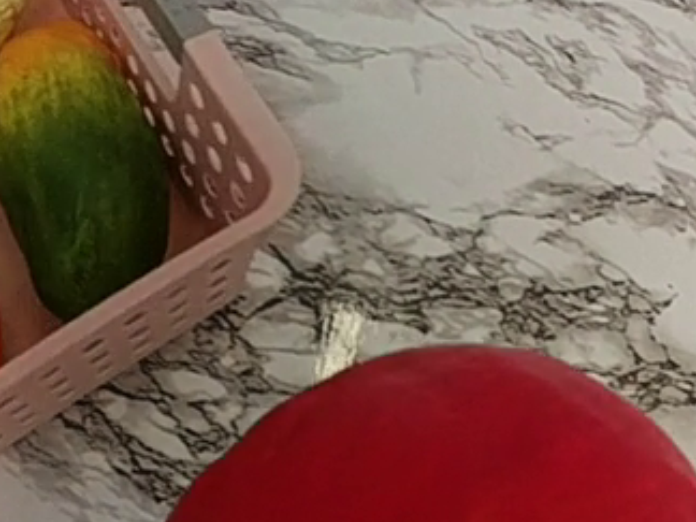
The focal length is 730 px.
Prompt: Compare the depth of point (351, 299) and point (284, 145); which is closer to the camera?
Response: Point (284, 145)

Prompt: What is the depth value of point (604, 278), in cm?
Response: 30.7cm

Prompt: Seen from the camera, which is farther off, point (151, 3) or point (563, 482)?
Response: Point (151, 3)

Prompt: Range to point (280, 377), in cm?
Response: 26.1cm

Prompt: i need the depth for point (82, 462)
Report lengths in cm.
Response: 23.5cm

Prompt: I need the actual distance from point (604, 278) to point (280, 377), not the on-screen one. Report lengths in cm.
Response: 14.9cm

